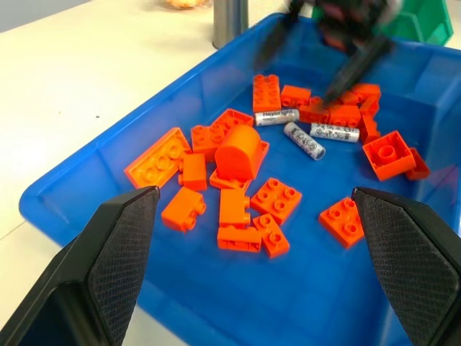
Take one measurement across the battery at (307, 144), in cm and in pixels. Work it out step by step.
True size ≈ 4.8 cm
Edge pixels: (285, 125), (323, 157)
Size in pixels = sqrt((323 - 285)^2 + (157 - 125)^2) = 50 px
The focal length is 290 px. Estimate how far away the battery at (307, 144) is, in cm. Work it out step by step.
Depth = focal length * true size / size in pixels = 290 * 4.8 / 50 = 27.8 cm
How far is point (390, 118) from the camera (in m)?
0.298
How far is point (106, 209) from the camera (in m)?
0.074
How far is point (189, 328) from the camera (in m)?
0.120
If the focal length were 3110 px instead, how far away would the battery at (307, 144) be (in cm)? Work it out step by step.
Depth = focal length * true size / size in pixels = 3110 * 4.8 / 50 = 298.6 cm
